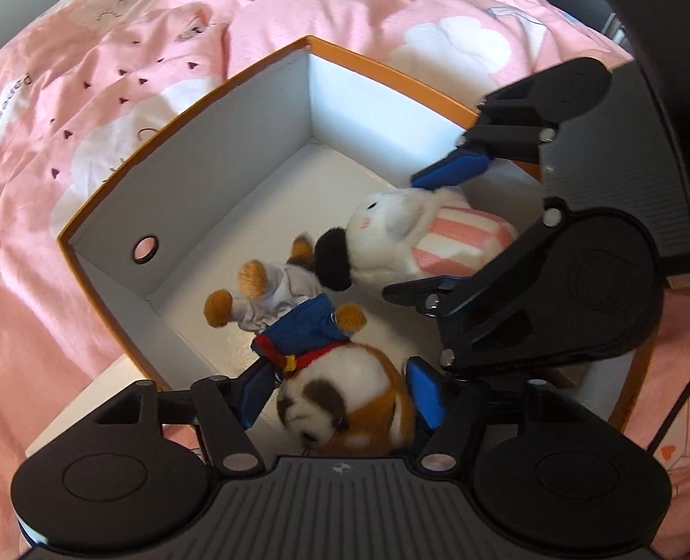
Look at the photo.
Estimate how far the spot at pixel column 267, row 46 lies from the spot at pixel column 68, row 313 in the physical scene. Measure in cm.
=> Approximately 29.1 centimeters
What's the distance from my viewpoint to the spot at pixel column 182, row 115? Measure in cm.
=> Approximately 15.3 centimeters
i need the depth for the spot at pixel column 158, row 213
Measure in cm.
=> Approximately 18.4 centimeters
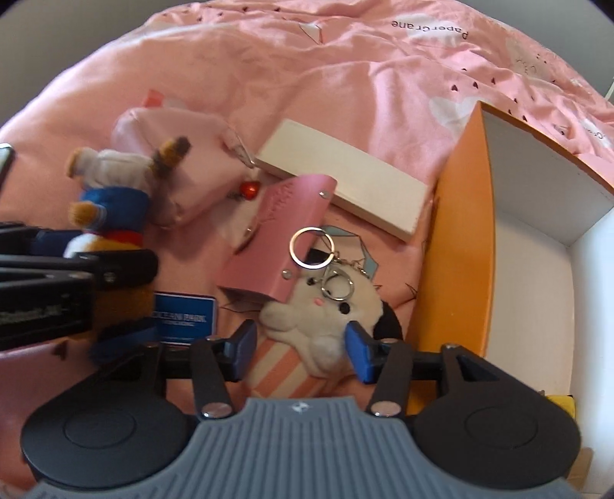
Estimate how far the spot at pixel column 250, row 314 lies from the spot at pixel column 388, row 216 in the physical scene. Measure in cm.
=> Approximately 13.0 centimeters
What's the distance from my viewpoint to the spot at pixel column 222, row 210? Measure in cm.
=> Approximately 21.3 centimeters
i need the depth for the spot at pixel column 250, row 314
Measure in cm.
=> Approximately 19.4 centimeters
